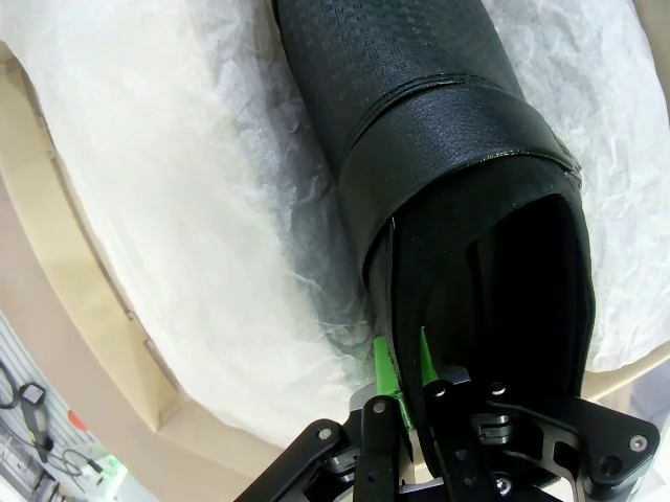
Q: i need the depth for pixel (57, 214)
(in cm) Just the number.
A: 22.7
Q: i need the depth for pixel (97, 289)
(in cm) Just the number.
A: 25.2
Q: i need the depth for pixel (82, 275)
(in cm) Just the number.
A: 24.1
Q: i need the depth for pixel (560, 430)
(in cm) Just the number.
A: 7.9
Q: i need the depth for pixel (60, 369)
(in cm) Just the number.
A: 30.9
